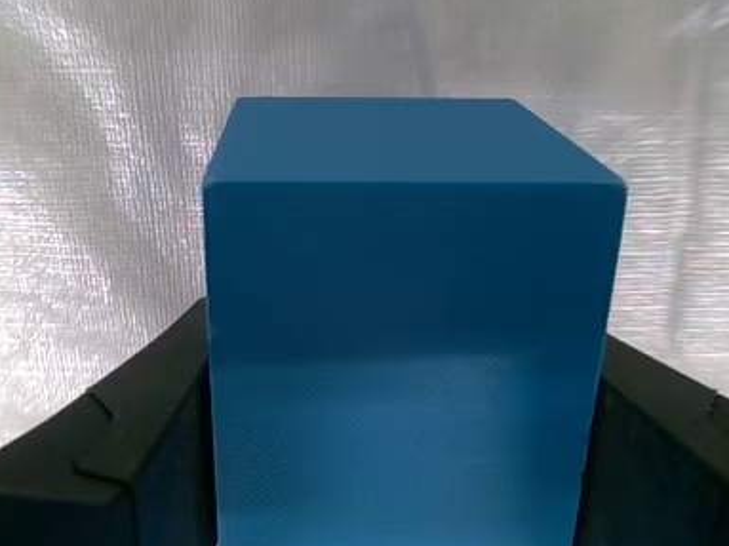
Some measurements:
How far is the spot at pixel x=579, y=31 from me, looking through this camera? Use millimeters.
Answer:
121 mm
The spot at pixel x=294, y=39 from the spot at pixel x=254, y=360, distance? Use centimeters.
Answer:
6.4 cm
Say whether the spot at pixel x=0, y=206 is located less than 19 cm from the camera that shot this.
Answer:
yes
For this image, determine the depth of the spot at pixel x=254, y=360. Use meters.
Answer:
0.074 m
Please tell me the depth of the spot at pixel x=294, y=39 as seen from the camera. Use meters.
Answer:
0.118 m
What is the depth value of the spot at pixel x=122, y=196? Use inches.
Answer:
5.1 in
